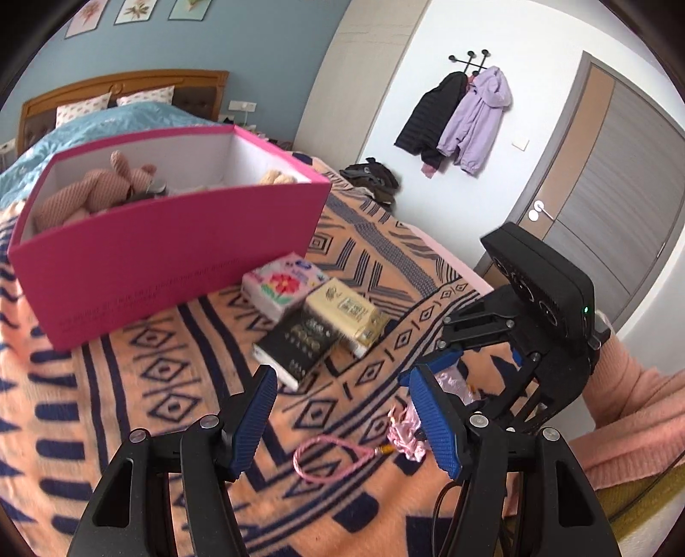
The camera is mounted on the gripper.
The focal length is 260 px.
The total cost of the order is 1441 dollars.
If I drew a straight line from the spot at pixel <399, 499> to the pink box at <171, 249>, how long would it be?
Answer:
243mm
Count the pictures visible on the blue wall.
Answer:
There are three pictures on the blue wall.
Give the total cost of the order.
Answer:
The total cost of the order is 1441 dollars.
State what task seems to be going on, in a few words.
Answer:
Handling small items on a bed, perhaps packing them.
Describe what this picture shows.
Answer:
A bedroom with a patterned bedspread holding a large open pink box with a plush toy in it, three small boxes and a pink looped cord, while black grippers with blue pads reach in from the edge and jackets hang by a door.
Estimate the real-world distance between the spot at pixel <355, 447> and the spot at pixel <298, 492>.
Answer:
54mm
